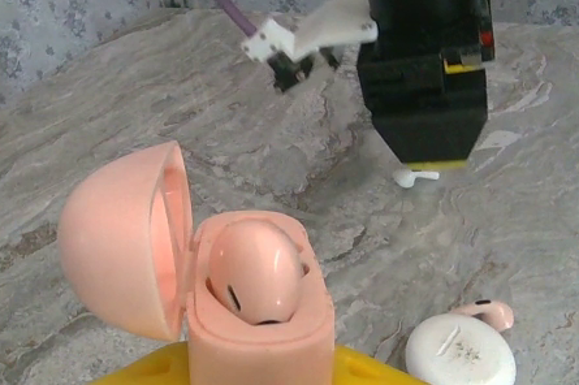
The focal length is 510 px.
The real-world width of the lid at [126, 220] is close to 2.0 cm.
Along the camera's viewing axis, the lid at [126, 220] is 7.0 cm out.
